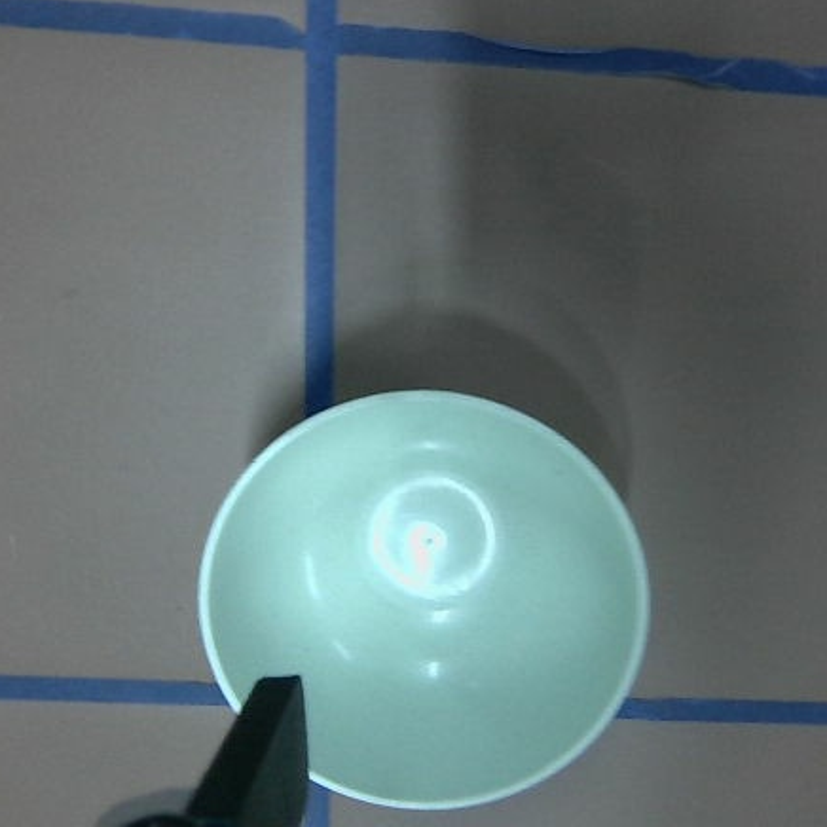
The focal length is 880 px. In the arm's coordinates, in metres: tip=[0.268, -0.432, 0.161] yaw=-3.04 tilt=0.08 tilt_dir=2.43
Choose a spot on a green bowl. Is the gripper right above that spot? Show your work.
Green bowl: at (425, 556)
Going straight down, the gripper lands at: (517, 479)
Offset right in the picture ≈ -0.032 m
Offset up in the picture ≈ -0.030 m
Picture right, in the arm's axes = (cos(yaw), sin(yaw)) = (cos(-3.04), sin(-3.04)) = (-0.995, -0.101)
Picture up, in the arm's axes = (-sin(yaw), cos(yaw)) = (0.101, -0.995)
Move = offset right × picture right + offset up × picture up = -0.032 × (-0.995, -0.101) + (-0.030) × (0.101, -0.995) = (0.029, 0.033) m
Goal = tip + move = (0.268, -0.432) + (0.029, 0.033) = (0.297, -0.399) m
Distance to move = √(0.029² + 0.033²) = 0.044 m
Lined up (within 0.02 m)? 0.044 ≥ 0.02, so no
